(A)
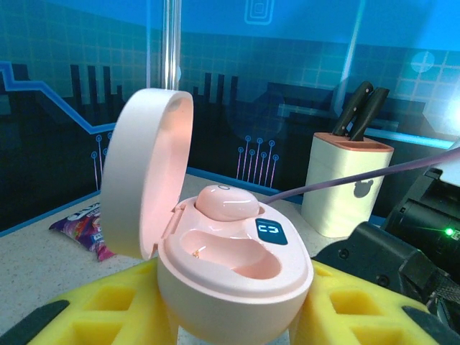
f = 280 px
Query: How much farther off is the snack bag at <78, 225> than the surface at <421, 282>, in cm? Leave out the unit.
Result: 32.7
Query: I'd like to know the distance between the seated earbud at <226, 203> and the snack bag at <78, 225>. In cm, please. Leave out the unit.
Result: 50.3
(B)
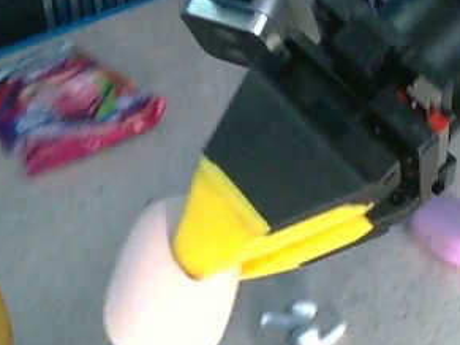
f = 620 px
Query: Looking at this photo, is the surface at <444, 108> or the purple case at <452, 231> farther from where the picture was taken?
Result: purple case at <452, 231>
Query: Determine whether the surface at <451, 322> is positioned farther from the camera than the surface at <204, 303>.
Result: yes
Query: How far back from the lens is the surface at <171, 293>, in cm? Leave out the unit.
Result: 21.8
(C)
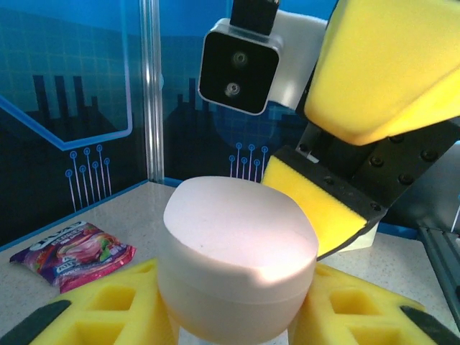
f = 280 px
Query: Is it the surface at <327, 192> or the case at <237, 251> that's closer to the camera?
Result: case at <237, 251>
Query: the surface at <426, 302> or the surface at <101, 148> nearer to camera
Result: surface at <426, 302>
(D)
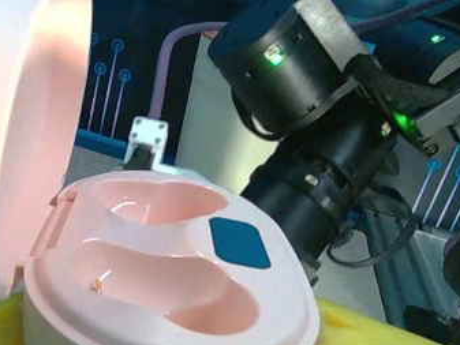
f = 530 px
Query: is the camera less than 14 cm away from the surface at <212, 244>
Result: yes
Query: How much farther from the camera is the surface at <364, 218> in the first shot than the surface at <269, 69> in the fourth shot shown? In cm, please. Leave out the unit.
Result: 33.0
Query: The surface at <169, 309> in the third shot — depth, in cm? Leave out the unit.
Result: 6.5
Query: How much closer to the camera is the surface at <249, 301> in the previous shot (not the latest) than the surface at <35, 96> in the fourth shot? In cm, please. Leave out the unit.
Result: 3.9
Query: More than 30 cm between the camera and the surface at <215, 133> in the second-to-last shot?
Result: yes
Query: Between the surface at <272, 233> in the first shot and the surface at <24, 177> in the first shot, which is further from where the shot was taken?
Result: surface at <24, 177> in the first shot
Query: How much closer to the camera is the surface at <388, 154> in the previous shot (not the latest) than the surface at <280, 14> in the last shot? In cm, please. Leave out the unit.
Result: 14.2
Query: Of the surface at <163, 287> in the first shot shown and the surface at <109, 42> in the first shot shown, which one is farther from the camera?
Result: surface at <109, 42> in the first shot shown
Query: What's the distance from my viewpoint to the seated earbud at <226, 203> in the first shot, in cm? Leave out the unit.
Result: 8.3
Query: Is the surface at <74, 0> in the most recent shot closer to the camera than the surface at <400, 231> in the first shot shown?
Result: yes
